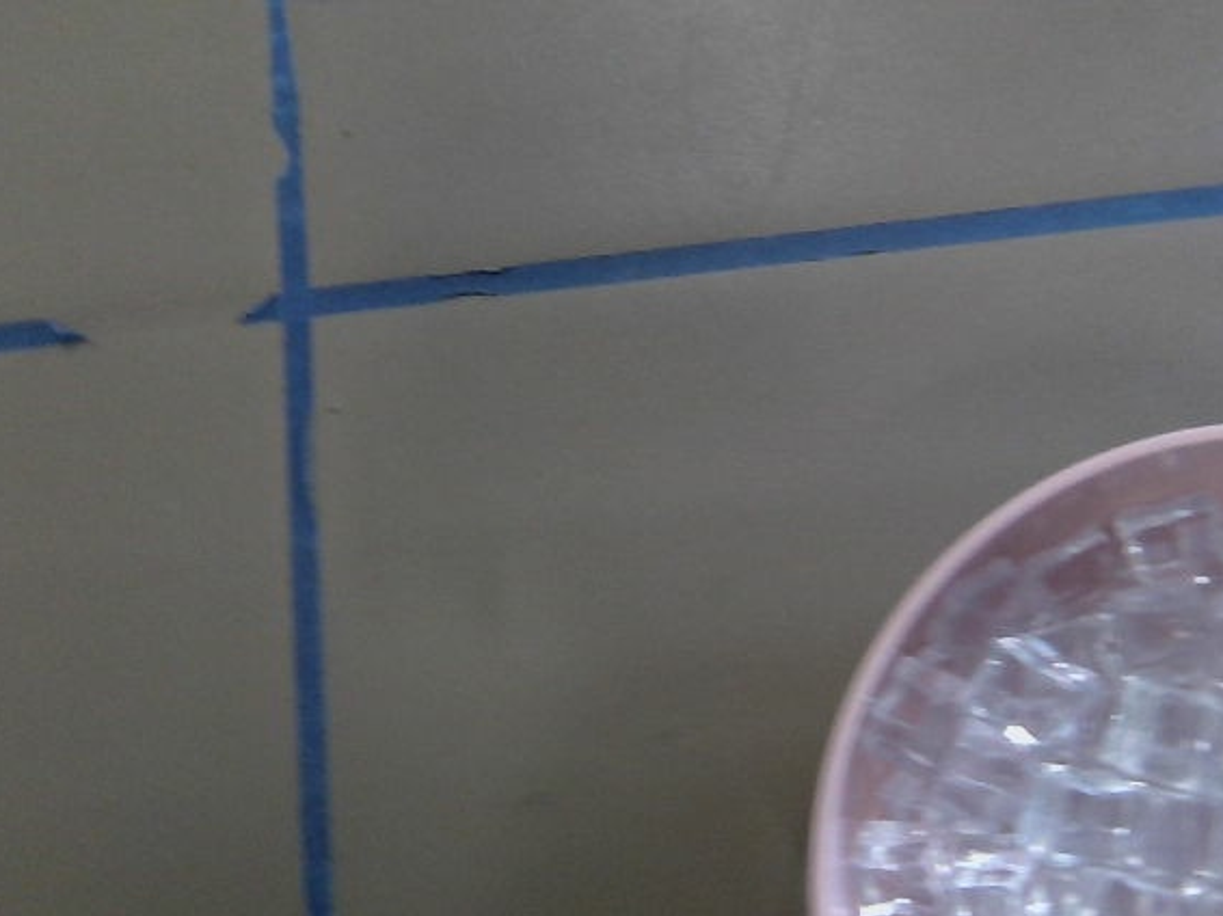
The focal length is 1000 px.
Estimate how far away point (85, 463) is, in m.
0.34
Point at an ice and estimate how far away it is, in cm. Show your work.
Pixel: (1165, 735)
Edges: (1113, 719), (1221, 751)
Span in pixels = sqrt((1221 - 1113)^2 + (751 - 719)^2) = 113 px
True span ≈ 2.8 cm
Depth = focal length * true span / span in pixels = 1000 * 2.8 / 113 = 24.8 cm
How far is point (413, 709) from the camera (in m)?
0.33
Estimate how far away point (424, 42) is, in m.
0.34
